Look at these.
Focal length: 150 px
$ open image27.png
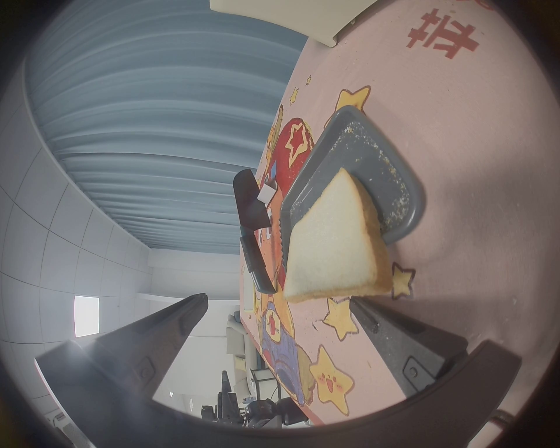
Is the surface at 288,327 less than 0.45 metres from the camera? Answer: yes
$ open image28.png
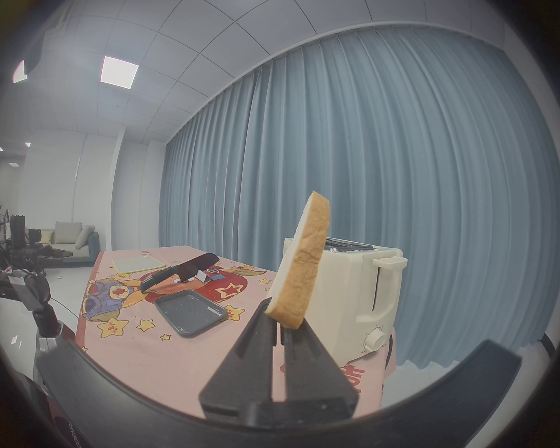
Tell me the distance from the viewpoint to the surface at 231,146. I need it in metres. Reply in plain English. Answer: The surface at 231,146 lies at roughly 1.44 metres from the camera.
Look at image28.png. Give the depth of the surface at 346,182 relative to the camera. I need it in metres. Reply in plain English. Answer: From the lens, the surface at 346,182 is about 0.88 metres away.
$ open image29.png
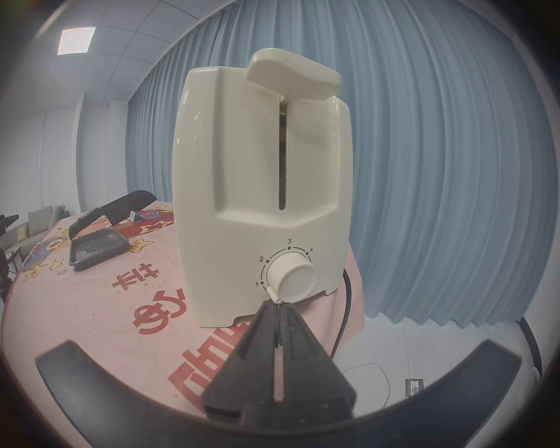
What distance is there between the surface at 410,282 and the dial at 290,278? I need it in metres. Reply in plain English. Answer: The distance from the surface at 410,282 to the dial at 290,278 is 1.02 metres.
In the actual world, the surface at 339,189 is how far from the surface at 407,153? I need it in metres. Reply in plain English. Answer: The estimated distance from the surface at 407,153 to the surface at 339,189 is 0.76 metres.
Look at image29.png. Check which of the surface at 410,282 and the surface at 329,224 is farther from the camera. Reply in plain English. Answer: For the surface at 410,282 versus the surface at 329,224, the deeper object is the surface at 410,282.
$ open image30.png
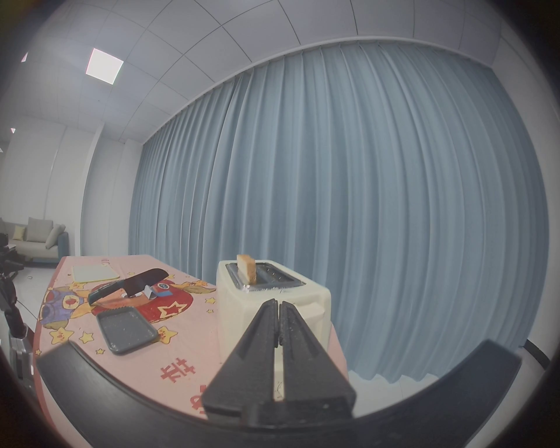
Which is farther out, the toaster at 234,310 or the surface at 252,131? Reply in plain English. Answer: When the toaster at 234,310 and the surface at 252,131 are compared by camera distance, the farther is the surface at 252,131.
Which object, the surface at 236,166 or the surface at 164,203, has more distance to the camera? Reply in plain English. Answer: Of the surface at 236,166 and the surface at 164,203, the one with the larger depth is the surface at 164,203.
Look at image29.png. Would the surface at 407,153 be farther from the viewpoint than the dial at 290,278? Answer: yes
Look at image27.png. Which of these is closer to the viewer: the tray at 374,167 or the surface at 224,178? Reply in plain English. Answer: Weighing the tray at 374,167 against the surface at 224,178 for camera distance, the nearer is the tray at 374,167.
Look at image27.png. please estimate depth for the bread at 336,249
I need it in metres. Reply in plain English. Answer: Relative to the camera, the bread at 336,249 sits at a depth of 0.08 metres.
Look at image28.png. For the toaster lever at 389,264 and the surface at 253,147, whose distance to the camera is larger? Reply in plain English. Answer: As for the toaster lever at 389,264 and the surface at 253,147, the farther away is the surface at 253,147.
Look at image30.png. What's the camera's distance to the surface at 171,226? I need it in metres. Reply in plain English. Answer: The surface at 171,226 is at a depth of 1.57 metres.
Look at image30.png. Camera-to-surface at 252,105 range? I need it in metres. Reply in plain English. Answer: The depth at the surface at 252,105 is 1.15 metres.
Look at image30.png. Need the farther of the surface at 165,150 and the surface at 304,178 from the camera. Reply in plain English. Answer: Of the surface at 165,150 and the surface at 304,178, the more distant from the viewpoint is the surface at 165,150.
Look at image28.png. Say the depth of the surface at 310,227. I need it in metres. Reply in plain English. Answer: Seen from the camera, the surface at 310,227 lies at a depth of 0.07 metres.
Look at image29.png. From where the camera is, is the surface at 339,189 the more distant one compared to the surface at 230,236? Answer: yes
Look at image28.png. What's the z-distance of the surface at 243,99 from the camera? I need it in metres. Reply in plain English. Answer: The estimated depth of the surface at 243,99 from the camera is 1.42 metres.
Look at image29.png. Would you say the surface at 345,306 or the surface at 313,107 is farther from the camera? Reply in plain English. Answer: Given the surface at 345,306 and the surface at 313,107, the farther one from the lens is the surface at 345,306.
